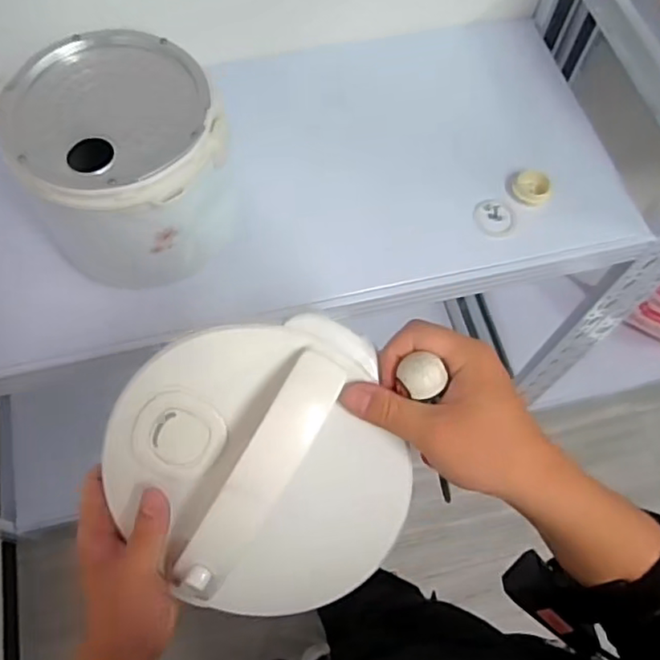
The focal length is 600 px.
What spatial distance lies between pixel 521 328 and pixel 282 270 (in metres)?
0.906

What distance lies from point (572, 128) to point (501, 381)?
591 mm

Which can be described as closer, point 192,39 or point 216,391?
point 216,391

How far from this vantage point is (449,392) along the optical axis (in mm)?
367

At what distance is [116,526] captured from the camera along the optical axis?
411 millimetres

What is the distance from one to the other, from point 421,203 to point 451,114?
12.8cm

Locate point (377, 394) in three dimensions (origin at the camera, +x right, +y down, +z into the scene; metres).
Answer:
(0.029, 0.039, 0.368)

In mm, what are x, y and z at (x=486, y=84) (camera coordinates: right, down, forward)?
(218, -342, 843)

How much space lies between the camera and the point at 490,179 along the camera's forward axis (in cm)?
83.6

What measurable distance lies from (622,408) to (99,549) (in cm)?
172.3

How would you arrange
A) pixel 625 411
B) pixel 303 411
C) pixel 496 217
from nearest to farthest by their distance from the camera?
1. pixel 303 411
2. pixel 496 217
3. pixel 625 411

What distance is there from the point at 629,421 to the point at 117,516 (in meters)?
1.736

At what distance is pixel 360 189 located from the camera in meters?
0.835

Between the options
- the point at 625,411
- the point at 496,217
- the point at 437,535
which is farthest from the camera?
the point at 625,411

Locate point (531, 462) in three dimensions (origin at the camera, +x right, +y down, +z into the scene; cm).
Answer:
(12.1, 8.0, 36.2)

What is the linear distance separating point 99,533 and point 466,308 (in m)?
1.298

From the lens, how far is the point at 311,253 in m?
0.825

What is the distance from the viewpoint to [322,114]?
806 millimetres

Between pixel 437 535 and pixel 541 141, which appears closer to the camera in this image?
pixel 541 141

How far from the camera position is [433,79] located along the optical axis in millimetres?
841

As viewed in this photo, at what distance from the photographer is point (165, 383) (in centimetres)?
38.5

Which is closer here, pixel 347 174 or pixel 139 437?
pixel 139 437

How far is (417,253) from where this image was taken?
0.848 metres
